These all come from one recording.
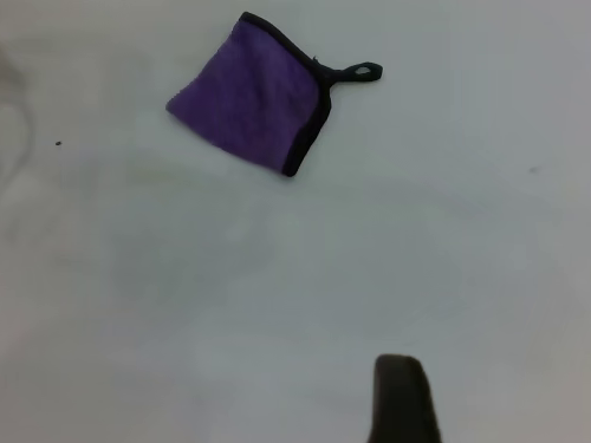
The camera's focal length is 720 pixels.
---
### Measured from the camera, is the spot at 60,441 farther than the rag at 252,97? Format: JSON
{"answer": false}

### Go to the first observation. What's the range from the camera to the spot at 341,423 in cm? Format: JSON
{"answer_cm": 46.3}

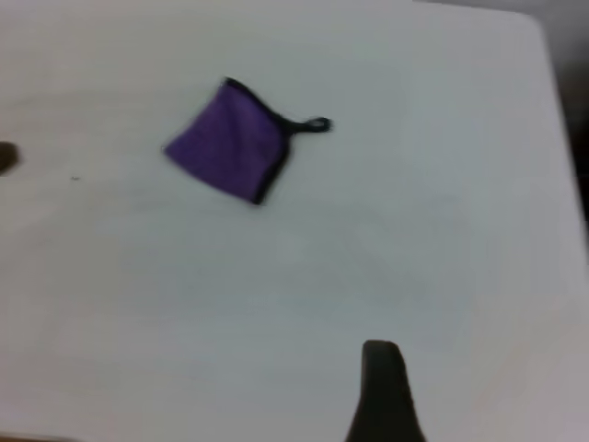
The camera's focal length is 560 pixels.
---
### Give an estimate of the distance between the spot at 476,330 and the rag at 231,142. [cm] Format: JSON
{"answer_cm": 30.4}

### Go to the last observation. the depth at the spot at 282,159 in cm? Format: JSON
{"answer_cm": 58.3}

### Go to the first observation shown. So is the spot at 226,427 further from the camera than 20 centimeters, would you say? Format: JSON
{"answer": true}

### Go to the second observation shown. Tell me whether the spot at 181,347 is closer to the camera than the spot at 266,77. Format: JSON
{"answer": true}

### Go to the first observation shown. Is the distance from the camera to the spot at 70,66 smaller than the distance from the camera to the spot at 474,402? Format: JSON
{"answer": false}

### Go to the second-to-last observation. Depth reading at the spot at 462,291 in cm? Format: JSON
{"answer_cm": 51.1}

